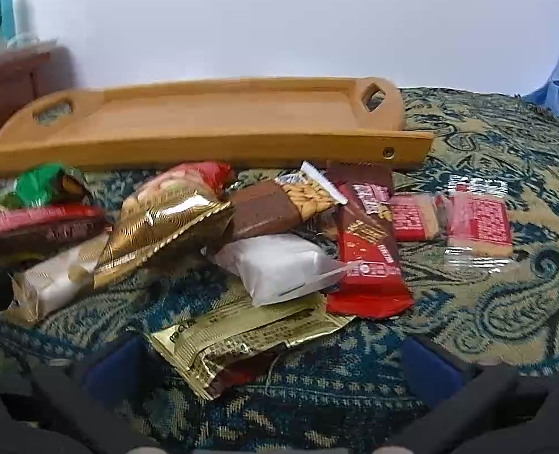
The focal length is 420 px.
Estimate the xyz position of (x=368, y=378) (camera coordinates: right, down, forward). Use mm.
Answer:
(34, 57, 148)

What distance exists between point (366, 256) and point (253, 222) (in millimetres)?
54

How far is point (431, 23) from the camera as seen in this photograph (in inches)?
25.78

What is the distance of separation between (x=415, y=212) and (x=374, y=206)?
33mm

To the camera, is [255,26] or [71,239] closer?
[71,239]

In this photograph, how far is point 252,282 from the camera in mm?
166

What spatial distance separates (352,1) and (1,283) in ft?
2.317

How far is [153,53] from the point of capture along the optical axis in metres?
0.734

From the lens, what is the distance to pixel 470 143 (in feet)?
1.130

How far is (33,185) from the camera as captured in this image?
0.218m

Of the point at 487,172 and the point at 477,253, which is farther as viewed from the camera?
the point at 487,172

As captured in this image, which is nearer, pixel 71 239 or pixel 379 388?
pixel 379 388

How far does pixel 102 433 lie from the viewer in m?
0.060

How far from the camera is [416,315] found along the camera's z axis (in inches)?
6.60

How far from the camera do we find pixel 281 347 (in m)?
0.155

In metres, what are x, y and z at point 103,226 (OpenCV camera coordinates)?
(-0.100, 0.000, 0.225)

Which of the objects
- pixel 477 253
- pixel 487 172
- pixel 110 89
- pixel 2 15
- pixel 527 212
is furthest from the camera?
pixel 2 15

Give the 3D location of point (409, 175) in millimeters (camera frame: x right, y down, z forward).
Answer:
(90, -36, 281)

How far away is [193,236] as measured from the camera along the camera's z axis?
0.167 meters

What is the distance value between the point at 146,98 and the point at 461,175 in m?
0.400

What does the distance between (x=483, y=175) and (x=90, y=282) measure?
0.268 meters

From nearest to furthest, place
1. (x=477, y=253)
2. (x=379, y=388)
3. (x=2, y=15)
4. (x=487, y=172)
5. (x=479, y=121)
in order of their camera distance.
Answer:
(x=379, y=388), (x=477, y=253), (x=487, y=172), (x=479, y=121), (x=2, y=15)

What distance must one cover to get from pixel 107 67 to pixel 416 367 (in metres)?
0.824
